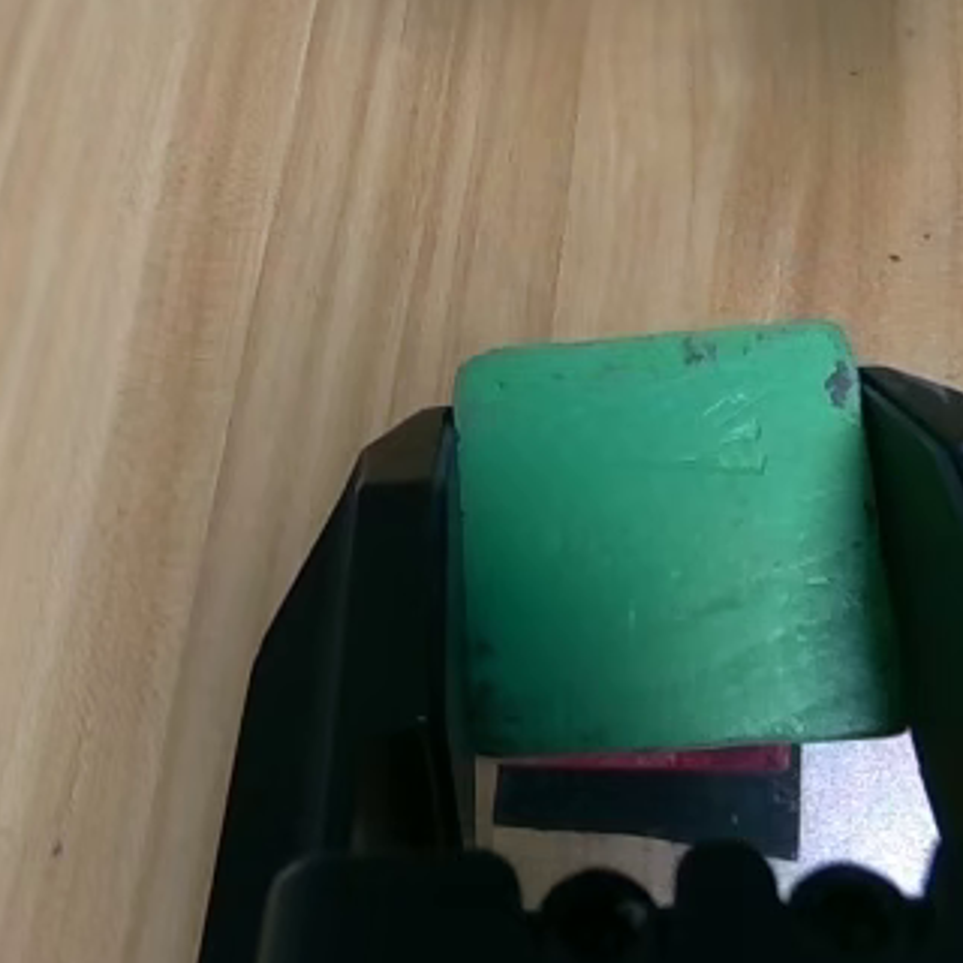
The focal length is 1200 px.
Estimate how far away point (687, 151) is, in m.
0.234
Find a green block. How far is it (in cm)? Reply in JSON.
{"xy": [672, 567], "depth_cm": 11.2}
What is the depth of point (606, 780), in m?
0.197
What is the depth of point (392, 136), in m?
0.241
